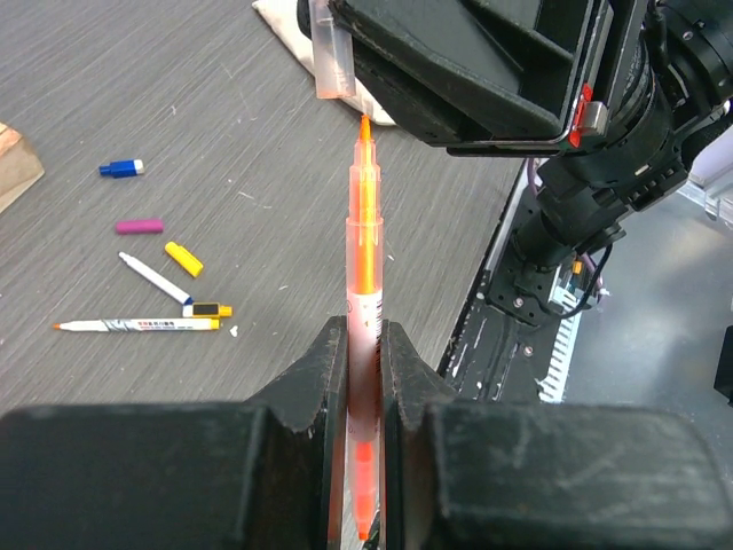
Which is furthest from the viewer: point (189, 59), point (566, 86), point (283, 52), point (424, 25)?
point (283, 52)

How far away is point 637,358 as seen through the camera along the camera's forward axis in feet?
1.735

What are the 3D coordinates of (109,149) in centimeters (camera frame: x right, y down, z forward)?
(-26.9, -13.3, 46.5)

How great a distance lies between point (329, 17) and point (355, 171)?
36mm

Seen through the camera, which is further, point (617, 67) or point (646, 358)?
point (646, 358)

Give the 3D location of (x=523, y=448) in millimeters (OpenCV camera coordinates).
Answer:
(12, 13, 33)

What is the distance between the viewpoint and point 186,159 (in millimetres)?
484

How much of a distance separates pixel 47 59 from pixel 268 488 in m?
0.621

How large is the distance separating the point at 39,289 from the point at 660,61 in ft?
1.559

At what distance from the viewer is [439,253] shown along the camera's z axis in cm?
52.1

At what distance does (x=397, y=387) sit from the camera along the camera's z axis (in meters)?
0.089

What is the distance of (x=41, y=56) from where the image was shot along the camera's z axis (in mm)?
491

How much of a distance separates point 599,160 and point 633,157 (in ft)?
0.058

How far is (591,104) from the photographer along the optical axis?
14.4 cm

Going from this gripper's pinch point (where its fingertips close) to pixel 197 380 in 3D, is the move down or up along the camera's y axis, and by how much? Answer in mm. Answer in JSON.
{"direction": "down", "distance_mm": 75}

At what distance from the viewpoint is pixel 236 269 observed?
0.447 m

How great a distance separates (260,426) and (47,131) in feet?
1.796

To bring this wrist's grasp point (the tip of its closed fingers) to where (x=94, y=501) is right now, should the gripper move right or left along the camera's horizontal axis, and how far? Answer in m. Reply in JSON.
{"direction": "left", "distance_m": 0.016}

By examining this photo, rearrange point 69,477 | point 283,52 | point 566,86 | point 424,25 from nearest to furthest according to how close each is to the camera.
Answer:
point 69,477 → point 424,25 → point 566,86 → point 283,52

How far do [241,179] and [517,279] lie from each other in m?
0.331

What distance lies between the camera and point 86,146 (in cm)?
46.0

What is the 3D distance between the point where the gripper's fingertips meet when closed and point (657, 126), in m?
0.181

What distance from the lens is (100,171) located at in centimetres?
44.6

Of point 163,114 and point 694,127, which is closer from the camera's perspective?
point 694,127

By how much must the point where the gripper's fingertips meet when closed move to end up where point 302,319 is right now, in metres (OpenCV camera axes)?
(-0.061, 0.025, 0.294)

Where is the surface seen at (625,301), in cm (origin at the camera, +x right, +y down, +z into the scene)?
(32.6, 3.2, 56.2)

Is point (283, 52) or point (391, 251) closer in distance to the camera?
point (391, 251)
